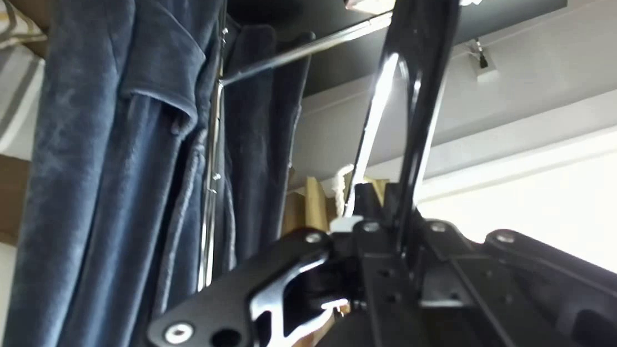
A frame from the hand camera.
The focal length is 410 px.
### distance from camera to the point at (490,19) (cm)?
119.2

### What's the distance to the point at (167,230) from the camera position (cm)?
57.4

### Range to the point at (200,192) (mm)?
628

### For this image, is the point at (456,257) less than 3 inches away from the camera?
No.

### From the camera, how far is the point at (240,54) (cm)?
104.9

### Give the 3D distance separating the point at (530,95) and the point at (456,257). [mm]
1579

